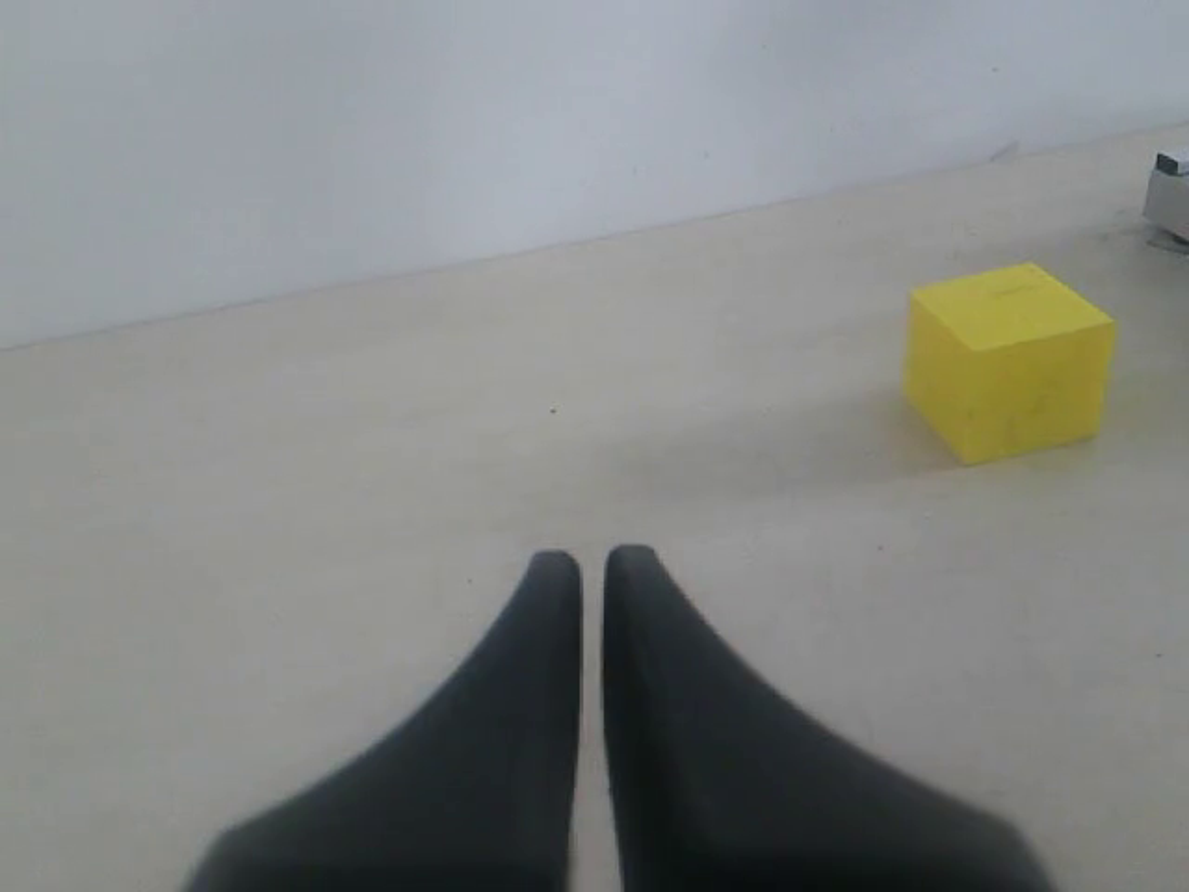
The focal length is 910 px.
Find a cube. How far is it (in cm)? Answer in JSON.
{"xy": [1007, 359], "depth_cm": 36.6}
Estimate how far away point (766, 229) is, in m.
0.629
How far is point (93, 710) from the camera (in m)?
0.349
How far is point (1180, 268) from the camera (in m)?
0.516
